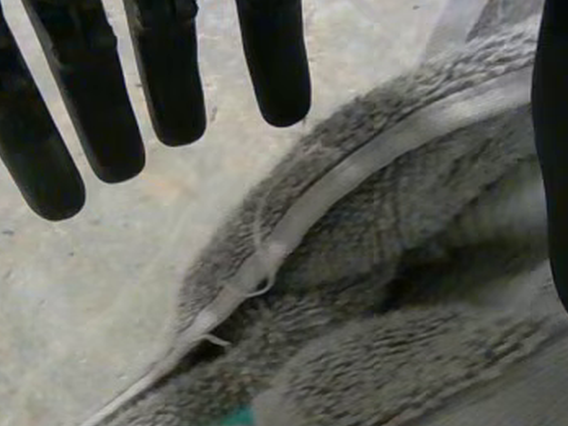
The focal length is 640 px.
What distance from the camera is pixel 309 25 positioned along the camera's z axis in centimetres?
49.0

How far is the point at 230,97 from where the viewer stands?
0.46m

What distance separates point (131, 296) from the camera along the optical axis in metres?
0.42

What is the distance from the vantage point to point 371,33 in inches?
19.70

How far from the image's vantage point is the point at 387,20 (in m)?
0.51

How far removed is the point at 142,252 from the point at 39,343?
89mm

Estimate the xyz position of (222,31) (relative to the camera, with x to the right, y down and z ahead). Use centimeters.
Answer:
(-4.4, -12.8, 47.2)

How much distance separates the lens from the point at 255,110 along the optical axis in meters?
0.47

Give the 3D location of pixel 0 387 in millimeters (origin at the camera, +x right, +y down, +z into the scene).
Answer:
(-180, 111, 392)

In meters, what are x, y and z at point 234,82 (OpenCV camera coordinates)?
(-0.035, -0.091, 0.467)

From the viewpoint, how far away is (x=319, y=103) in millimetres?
480

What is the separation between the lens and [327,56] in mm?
488

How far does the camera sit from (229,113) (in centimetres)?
46.2

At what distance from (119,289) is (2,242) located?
0.08 meters
